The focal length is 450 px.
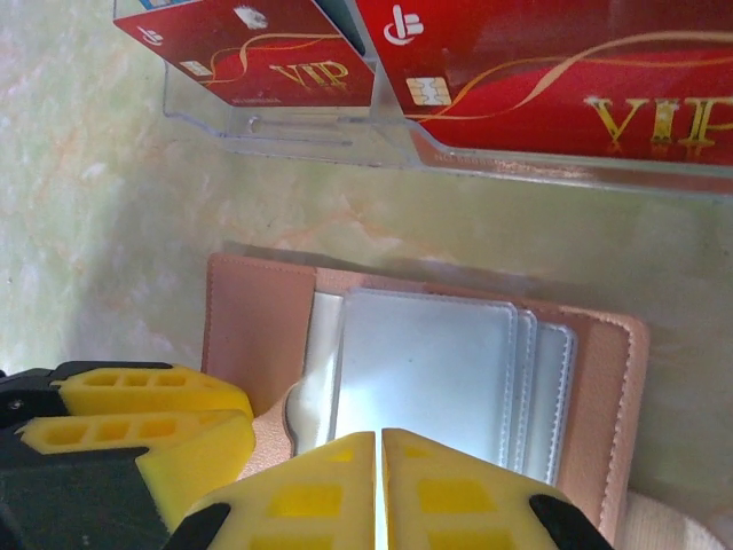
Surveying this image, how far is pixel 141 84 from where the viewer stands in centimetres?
23.9

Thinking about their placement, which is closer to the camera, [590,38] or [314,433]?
[590,38]

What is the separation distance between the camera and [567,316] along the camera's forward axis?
117mm

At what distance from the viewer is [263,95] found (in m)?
0.168

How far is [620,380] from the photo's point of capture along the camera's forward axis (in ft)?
0.359

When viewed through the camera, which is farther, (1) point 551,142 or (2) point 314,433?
(2) point 314,433

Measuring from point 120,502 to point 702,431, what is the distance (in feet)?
0.463

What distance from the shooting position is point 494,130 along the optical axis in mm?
112

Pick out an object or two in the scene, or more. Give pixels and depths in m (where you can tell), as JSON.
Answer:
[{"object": "see-through acrylic tray", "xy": [288, 125]}, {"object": "credit cards", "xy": [550, 69], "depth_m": 0.091}]

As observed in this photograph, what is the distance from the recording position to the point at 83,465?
0.353 ft

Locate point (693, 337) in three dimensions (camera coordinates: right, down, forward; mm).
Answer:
(74, 14, 101)

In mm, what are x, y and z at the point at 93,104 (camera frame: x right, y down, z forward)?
(-169, -104, 269)

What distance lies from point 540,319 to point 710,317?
37 mm

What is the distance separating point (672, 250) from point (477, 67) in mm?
63

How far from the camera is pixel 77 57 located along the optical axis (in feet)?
0.929

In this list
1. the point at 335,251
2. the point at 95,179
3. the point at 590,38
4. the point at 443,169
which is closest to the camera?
the point at 590,38

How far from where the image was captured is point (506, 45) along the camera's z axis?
9.1 cm

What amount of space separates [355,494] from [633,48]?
90mm
